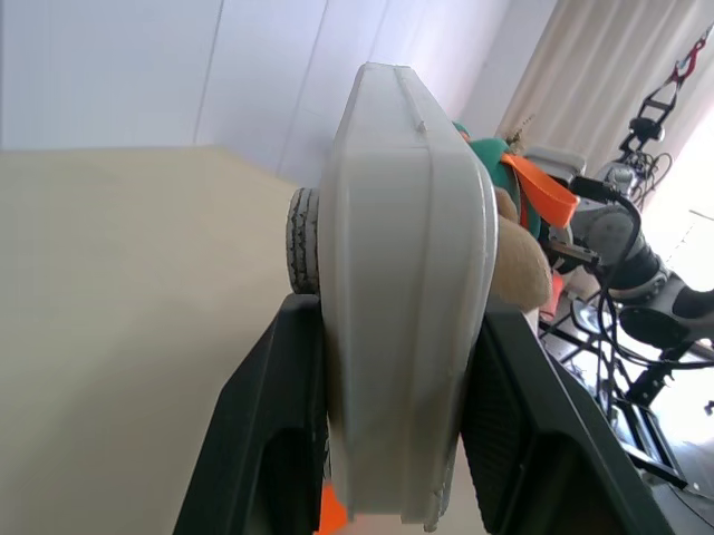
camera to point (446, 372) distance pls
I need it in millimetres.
Approx. 71 mm.
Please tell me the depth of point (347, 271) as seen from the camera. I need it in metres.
Approx. 0.066 m.
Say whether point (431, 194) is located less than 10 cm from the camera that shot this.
Yes.
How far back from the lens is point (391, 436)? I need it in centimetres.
Approx. 7.8 cm.
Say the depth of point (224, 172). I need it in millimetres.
Approx. 794 mm.
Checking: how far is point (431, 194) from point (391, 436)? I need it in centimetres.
Approx. 4.3 cm.
